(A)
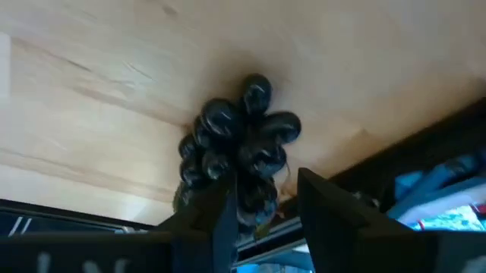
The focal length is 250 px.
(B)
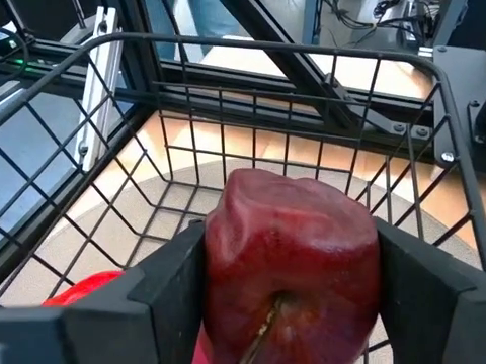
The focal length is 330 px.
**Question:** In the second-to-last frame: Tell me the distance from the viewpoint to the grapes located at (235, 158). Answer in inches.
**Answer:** 4.6 inches.

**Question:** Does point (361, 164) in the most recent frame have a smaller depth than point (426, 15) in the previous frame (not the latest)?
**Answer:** No.

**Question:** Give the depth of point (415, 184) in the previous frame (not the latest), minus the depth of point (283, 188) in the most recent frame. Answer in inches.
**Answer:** 1.9 inches.

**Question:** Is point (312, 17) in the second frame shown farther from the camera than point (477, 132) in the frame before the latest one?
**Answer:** Yes.

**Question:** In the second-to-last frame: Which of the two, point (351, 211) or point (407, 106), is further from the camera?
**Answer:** Point (407, 106).

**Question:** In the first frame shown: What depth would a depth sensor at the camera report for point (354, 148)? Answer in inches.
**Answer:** 6.4 inches.

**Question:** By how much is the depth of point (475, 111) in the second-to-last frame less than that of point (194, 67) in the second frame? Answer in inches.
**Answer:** 10.2 inches.

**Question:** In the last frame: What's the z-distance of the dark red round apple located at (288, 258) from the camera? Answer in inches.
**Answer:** 3.2 inches.

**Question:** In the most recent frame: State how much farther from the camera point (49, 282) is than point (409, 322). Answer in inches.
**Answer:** 6.3 inches.

